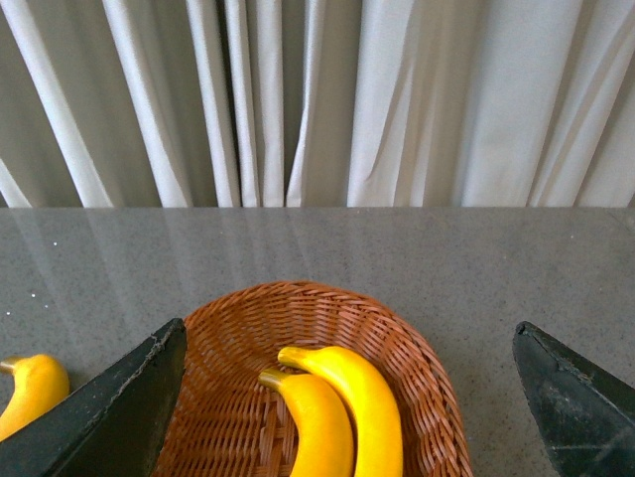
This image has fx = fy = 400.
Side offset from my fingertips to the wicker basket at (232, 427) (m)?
0.079 m left

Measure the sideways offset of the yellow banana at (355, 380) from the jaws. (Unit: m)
0.022 m right

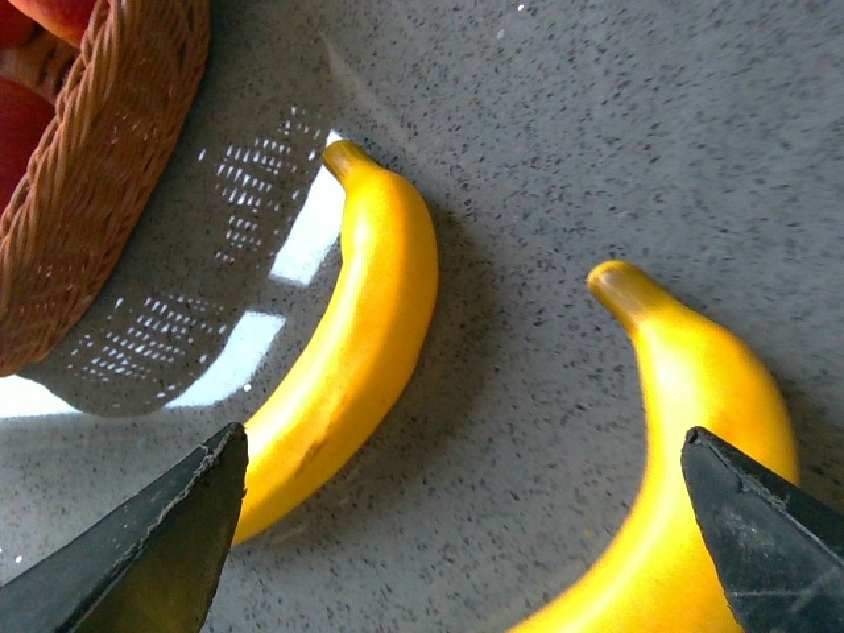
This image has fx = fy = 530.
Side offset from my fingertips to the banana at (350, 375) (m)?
0.034 m left

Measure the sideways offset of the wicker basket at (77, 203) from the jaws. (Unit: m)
0.161 m left

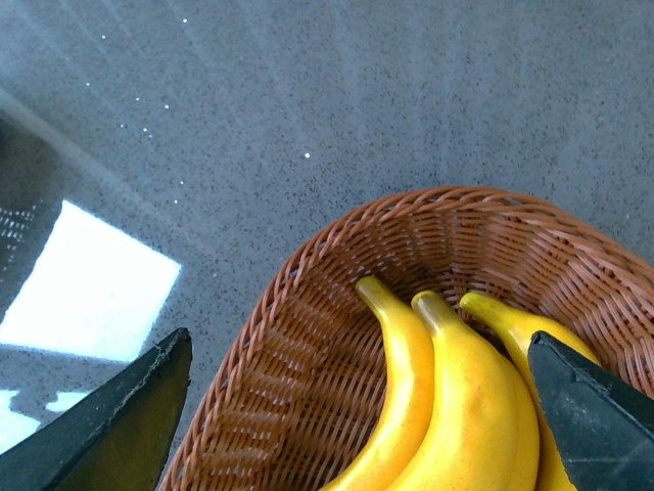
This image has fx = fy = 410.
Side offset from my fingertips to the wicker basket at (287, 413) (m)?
0.034 m left

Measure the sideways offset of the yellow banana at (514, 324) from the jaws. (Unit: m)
0.100 m right

